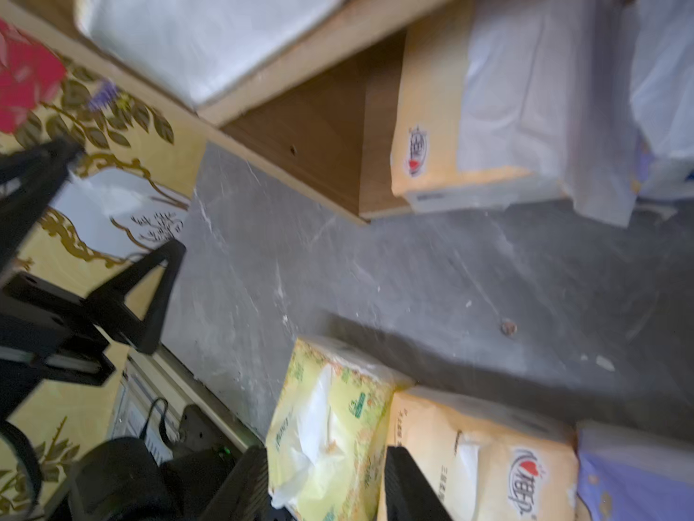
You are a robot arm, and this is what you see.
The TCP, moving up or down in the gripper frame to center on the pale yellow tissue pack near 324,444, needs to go 0.112m down.
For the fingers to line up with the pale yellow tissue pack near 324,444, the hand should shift 0.002m to the right.
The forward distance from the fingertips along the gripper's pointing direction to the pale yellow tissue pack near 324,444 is 0.094m.
